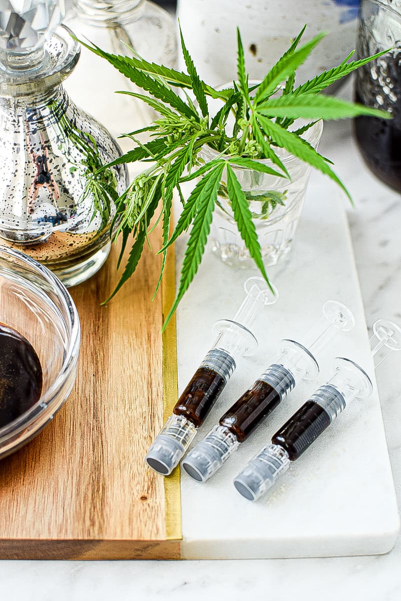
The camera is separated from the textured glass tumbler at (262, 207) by 19.7 inches.
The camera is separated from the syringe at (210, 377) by 18.1 inches.
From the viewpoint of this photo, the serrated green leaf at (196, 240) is 16.4 inches away.
